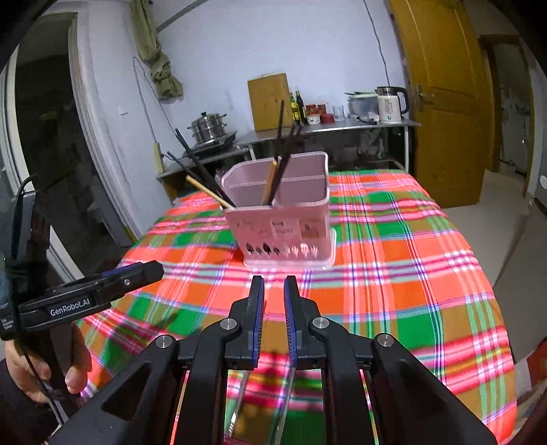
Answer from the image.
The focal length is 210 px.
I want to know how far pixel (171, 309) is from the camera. The distance between the lens and pixel (171, 309) is 28.9 cm.
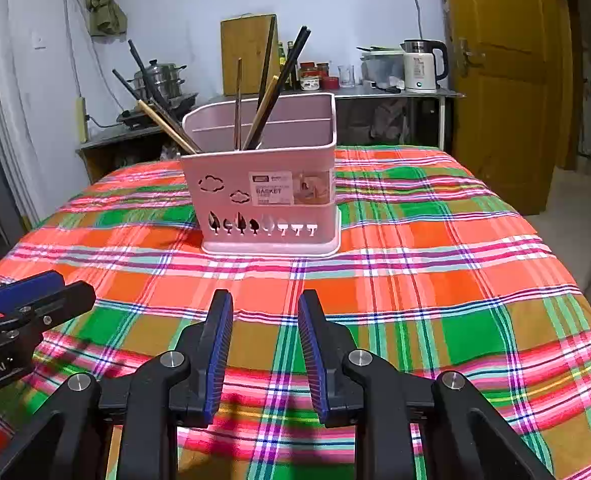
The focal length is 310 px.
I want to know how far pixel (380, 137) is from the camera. The distance between the lens and pixel (380, 137) is 154.3 cm.
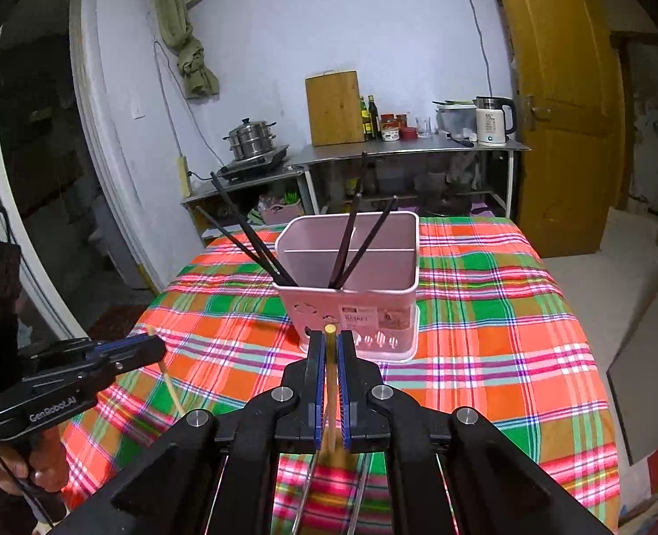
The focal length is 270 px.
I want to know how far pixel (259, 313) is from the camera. The distance between the lens and pixel (259, 313) is 39.9 cm.
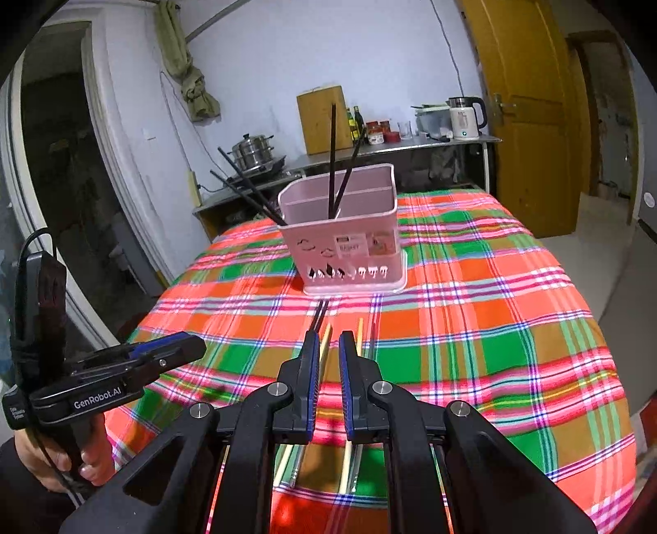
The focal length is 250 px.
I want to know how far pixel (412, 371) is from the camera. The distance between the lens and pixel (412, 371) is 21.7 cm.
